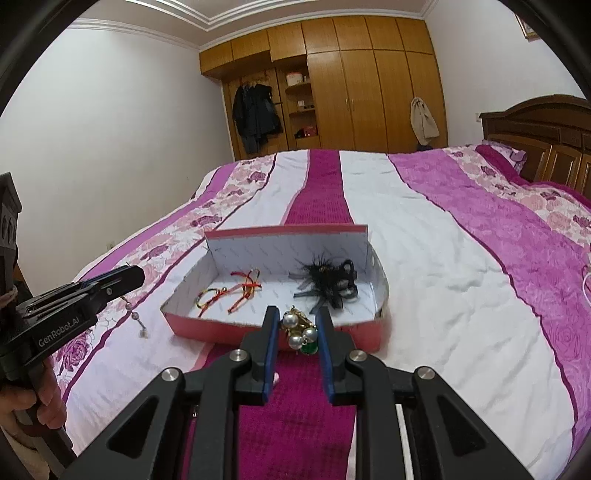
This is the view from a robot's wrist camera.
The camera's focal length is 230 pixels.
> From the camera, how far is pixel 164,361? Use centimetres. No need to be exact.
23cm
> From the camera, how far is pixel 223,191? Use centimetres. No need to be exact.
107cm
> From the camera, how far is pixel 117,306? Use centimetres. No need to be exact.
34cm
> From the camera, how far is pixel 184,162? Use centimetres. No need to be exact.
213cm
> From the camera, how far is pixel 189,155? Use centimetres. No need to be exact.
219cm
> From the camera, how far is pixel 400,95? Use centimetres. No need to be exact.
189cm
